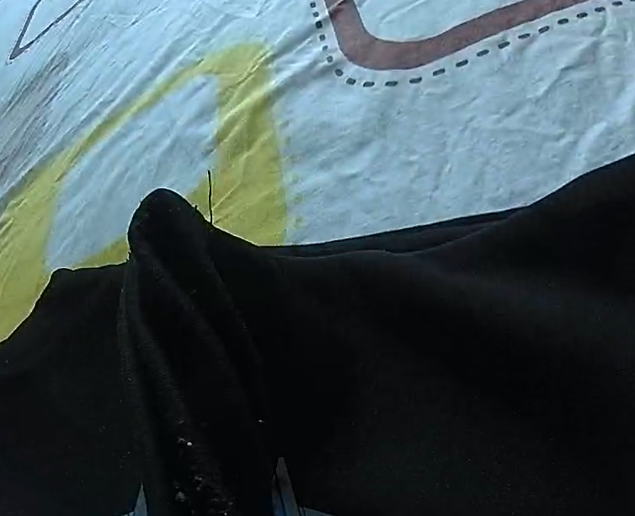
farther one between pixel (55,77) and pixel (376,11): pixel (55,77)
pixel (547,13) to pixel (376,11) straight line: 94 millimetres
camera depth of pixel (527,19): 213 millimetres
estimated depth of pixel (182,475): 90 millimetres
